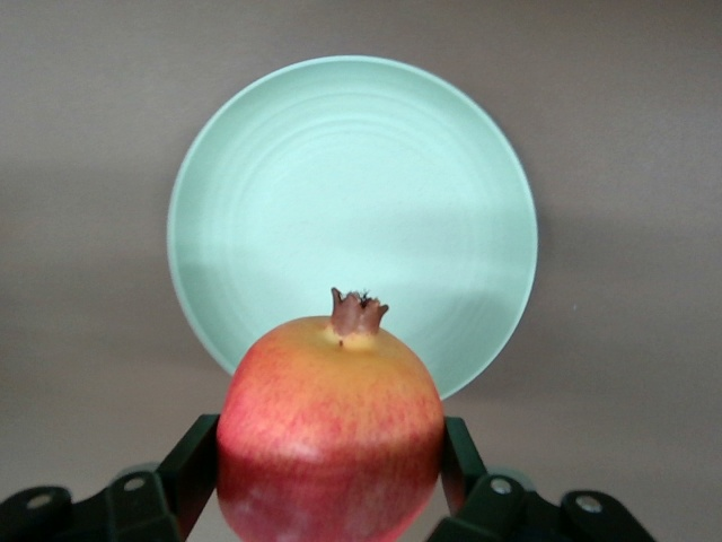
Straight-line distance, point (164, 229) to point (483, 159)?
[a] 8.5 inches
[b] 13.1 inches
a
Straight-line distance, point (351, 297) to point (388, 111)?
[a] 3.9 inches
[b] 2.3 inches
[c] 6.5 inches
[d] 1.4 inches
c
Straight-line distance, point (262, 433) to point (192, 129)?
[a] 16.0 inches
[b] 9.0 inches
b
Compare the depth of point (351, 297) and point (483, 159). Which is farther?
[a] point (351, 297)
[b] point (483, 159)
b
depth of point (164, 229)
[a] 11.8 inches
[b] 18.8 inches
a
Tell which is farther away: point (262, 433) or point (205, 150).
[a] point (205, 150)
[b] point (262, 433)
a
how far away is point (192, 129) from the camera in this shot
[a] 5.1 inches
[b] 2.3 inches
[c] 11.1 inches
[d] 1.1 inches
c
Give the depth of point (388, 111) relative to the camera.
[a] 5.4 inches
[b] 38.2 inches
[c] 19.9 inches
[d] 10.4 inches
d
